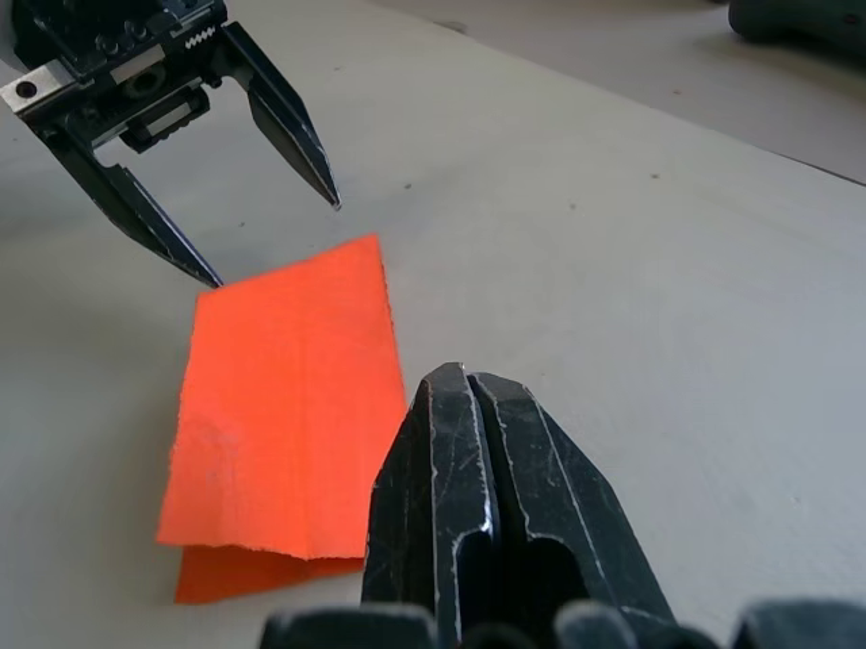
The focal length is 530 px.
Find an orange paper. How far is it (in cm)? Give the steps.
Location: (292, 402)
Endpoints: (260, 590), (318, 256)
Apparent span = sqrt((318 - 260)^2 + (590 - 256)^2) = 339 px
Physical span: about 10.7 cm
Depth = focal length * physical span / apparent span = 530 * 10.7 / 339 = 16.7 cm
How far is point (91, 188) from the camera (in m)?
0.18
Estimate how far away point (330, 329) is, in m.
0.17
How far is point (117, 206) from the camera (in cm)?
18.6
